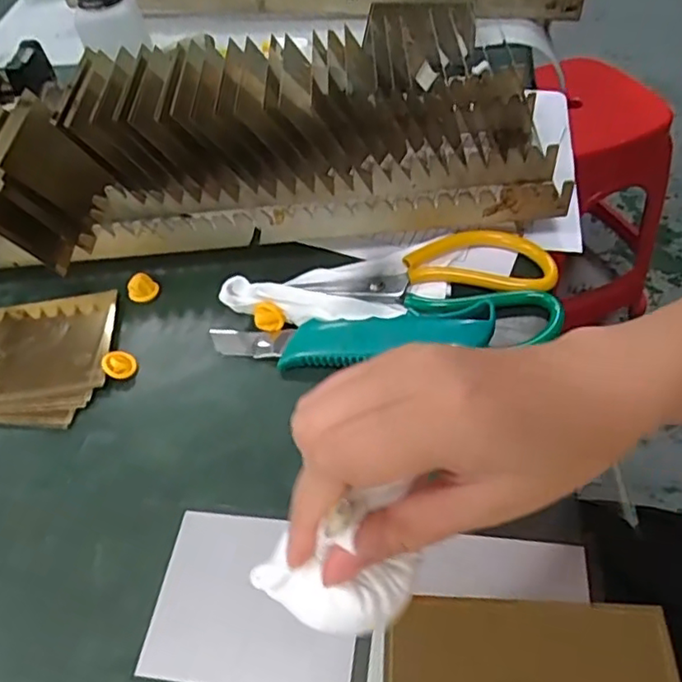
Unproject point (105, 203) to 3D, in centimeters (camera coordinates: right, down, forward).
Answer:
(-17.1, -10.0, 44.9)

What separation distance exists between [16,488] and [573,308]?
1007 mm

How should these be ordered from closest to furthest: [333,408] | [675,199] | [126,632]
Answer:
[333,408]
[126,632]
[675,199]

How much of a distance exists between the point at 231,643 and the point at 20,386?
21.3 centimetres

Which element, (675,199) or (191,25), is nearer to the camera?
(191,25)

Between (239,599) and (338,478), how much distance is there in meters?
0.146

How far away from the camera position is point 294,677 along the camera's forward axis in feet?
0.920

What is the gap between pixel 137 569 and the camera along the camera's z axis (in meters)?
0.317

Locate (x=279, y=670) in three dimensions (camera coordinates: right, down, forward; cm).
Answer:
(-2.8, 15.1, 28.3)

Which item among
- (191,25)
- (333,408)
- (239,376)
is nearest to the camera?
(333,408)

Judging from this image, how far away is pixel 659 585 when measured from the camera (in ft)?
1.306

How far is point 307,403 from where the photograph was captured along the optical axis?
8.85 inches

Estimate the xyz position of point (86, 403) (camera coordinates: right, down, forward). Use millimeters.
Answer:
(-156, 38, 381)

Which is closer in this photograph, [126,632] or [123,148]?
[126,632]

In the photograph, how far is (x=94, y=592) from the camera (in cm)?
30.9

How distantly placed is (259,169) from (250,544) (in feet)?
0.788

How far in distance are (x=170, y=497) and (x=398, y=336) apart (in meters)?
0.158

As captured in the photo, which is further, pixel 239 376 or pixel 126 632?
pixel 239 376

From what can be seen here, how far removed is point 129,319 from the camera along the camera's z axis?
425 mm

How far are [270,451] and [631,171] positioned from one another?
0.911 m

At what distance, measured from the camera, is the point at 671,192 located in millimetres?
1418

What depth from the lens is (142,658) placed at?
290 millimetres

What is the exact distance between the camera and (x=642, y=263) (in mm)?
1200
